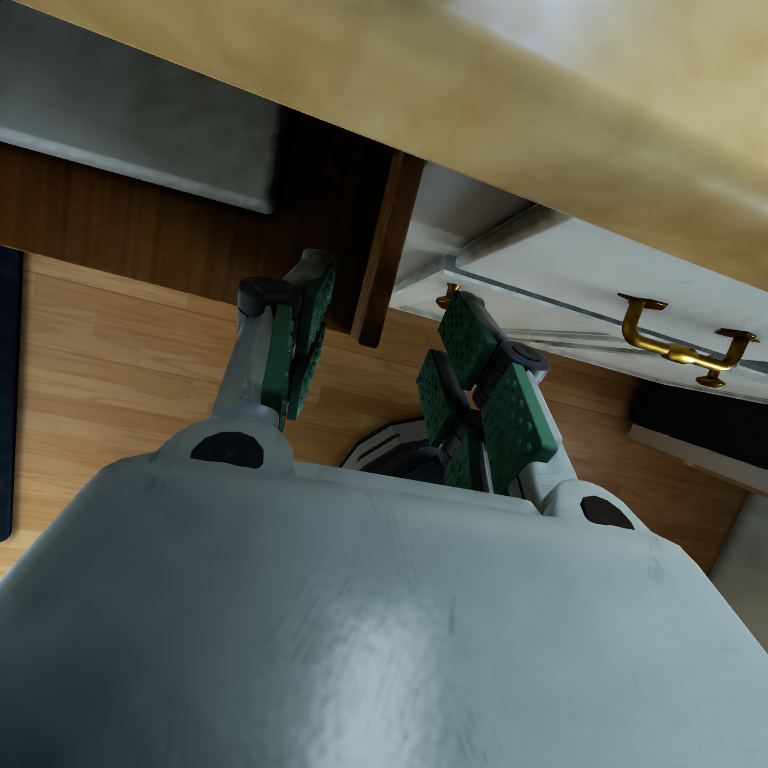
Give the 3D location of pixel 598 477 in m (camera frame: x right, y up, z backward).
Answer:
(0.844, -0.368, -1.213)

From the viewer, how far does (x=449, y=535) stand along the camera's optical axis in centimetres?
3.6

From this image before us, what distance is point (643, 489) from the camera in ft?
4.13

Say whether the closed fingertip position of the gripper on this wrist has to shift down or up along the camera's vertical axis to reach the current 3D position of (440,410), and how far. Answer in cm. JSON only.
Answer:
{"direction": "down", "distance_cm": 2.7}

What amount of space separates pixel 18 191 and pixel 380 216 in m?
0.22

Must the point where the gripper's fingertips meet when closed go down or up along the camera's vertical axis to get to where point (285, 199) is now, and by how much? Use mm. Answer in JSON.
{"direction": "up", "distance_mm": 109}

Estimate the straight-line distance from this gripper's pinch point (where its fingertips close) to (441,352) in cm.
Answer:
3.3

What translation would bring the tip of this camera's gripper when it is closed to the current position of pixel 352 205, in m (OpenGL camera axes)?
(-0.021, 0.109, -0.089)

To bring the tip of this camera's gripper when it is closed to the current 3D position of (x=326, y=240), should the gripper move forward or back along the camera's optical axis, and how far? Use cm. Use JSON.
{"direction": "forward", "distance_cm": 9.1}

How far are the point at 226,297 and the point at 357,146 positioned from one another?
137 mm

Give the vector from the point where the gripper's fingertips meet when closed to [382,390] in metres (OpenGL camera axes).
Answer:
(-0.004, -0.038, -0.886)

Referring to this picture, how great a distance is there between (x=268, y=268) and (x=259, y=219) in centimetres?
3.2

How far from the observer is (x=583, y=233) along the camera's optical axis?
0.15m

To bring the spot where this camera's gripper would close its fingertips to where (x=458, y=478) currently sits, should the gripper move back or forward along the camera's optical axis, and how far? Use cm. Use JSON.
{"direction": "back", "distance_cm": 3.0}

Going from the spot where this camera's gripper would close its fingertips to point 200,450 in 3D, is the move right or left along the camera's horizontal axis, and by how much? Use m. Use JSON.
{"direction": "left", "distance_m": 0.022}

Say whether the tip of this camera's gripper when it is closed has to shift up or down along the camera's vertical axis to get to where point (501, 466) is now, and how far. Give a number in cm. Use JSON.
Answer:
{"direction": "down", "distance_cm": 3.6}

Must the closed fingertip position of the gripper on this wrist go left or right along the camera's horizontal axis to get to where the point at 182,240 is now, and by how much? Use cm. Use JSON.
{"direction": "left", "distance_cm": 13.4}

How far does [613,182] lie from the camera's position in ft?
0.25

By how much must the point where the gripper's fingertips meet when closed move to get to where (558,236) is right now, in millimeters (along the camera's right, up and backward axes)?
(91, 60, -32)

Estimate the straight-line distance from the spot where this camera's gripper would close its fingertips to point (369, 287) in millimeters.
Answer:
39
